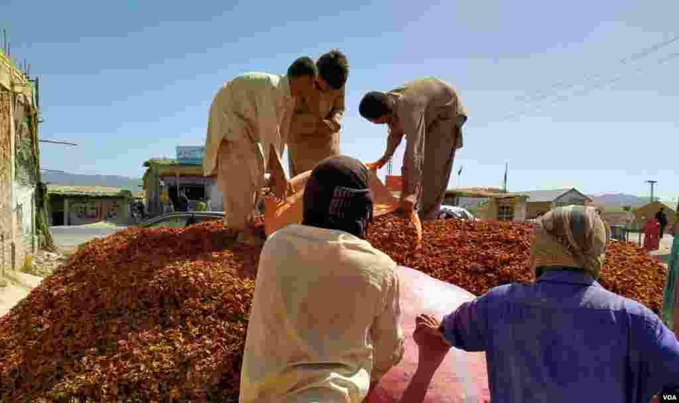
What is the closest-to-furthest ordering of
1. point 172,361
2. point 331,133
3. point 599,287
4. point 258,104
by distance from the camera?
point 599,287, point 172,361, point 258,104, point 331,133

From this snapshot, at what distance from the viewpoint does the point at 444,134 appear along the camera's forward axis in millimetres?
4480

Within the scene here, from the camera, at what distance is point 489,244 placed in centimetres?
364

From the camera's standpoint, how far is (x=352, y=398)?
1.25 metres

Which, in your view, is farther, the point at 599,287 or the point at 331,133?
the point at 331,133

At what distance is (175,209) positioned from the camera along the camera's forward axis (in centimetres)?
2178

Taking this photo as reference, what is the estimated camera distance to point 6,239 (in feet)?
24.3

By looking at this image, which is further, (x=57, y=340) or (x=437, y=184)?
(x=437, y=184)

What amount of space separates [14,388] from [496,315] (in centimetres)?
262

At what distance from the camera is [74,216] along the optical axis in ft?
81.8

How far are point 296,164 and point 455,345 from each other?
3439 millimetres

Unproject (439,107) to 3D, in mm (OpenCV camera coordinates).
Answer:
(1005, -942, 4301)

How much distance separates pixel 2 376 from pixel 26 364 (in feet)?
0.44

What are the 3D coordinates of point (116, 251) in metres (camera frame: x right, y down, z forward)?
(-1.77, 0.40, 3.39)

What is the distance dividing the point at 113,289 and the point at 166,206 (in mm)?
20308

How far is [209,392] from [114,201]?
27.2m

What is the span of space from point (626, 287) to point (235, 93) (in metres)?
3.32

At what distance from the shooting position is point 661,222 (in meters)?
15.2

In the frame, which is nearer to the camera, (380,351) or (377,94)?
(380,351)

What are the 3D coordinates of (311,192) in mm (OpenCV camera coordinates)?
(-88, -29, 1339)

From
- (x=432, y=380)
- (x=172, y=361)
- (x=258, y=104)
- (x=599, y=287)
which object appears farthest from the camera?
(x=258, y=104)

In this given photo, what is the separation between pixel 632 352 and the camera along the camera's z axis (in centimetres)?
112

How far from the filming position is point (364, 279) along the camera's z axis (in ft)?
4.12
